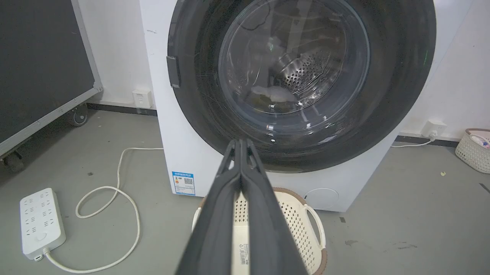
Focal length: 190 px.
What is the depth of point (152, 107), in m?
1.076
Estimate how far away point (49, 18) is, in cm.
67.8
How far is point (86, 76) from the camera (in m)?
0.932
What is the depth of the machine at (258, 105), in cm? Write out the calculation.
Real size ≈ 55.0 cm
Edges: (156, 105), (412, 105)
Size in the image = 412 - 156 = 256 px
Distance = focal length · real size / size in the image = 190 · 55.0 / 256 = 40.8 cm
